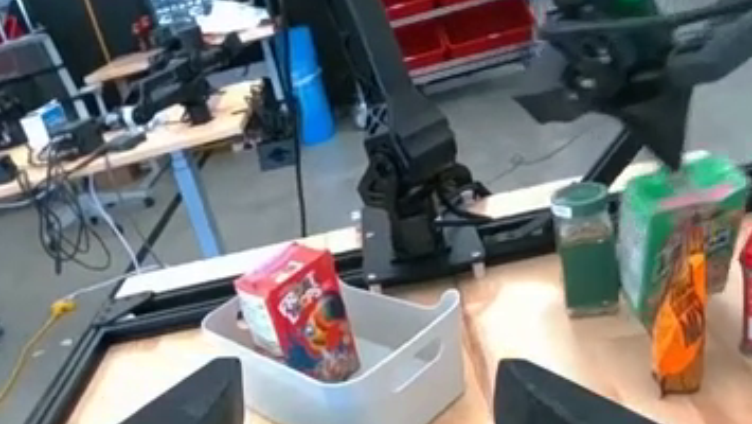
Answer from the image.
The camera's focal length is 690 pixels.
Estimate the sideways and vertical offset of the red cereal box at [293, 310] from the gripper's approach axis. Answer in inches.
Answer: left by 1.0 inches, down by 6.0 inches
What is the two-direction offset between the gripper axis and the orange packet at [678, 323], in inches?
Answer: right by 9.2 inches, down by 5.1 inches
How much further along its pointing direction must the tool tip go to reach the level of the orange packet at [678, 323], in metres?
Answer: approx. 0.319 metres
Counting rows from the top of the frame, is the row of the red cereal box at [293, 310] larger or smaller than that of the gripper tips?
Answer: smaller
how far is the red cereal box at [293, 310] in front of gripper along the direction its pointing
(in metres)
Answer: approx. 0.395 metres
